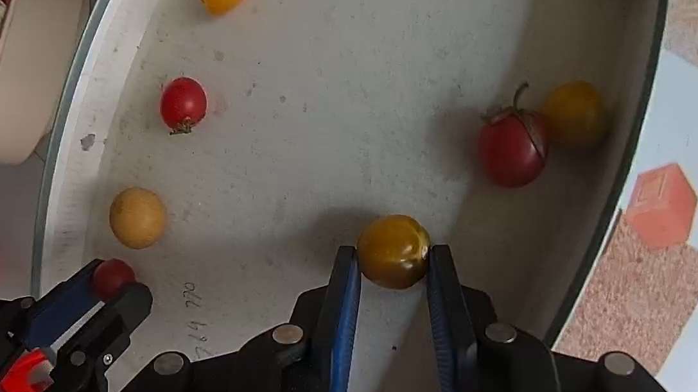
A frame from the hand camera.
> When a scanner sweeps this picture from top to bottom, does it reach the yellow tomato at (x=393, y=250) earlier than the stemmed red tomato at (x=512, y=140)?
No
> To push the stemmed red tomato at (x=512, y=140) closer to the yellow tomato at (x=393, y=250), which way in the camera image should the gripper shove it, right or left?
Left
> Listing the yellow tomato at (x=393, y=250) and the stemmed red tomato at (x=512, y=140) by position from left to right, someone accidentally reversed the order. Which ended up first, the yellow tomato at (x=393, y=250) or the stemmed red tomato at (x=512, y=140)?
The stemmed red tomato
